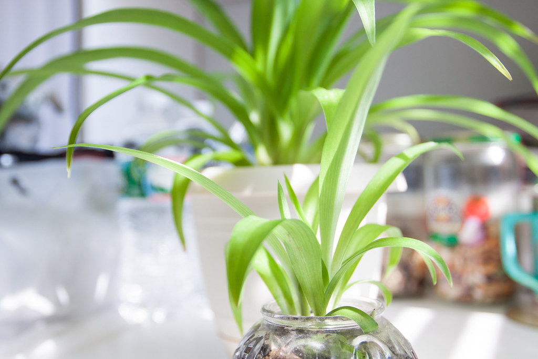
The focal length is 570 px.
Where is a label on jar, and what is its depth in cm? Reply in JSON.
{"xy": [457, 219], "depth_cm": 61.3}
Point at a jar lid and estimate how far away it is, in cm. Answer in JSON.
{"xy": [476, 138], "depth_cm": 60.2}
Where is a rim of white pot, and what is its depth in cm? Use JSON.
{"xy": [293, 173], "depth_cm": 39.2}
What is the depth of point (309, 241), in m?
0.30
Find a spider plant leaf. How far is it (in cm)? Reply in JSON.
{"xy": [351, 129], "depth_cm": 29.8}
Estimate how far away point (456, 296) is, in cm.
60.4
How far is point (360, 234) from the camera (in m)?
0.33
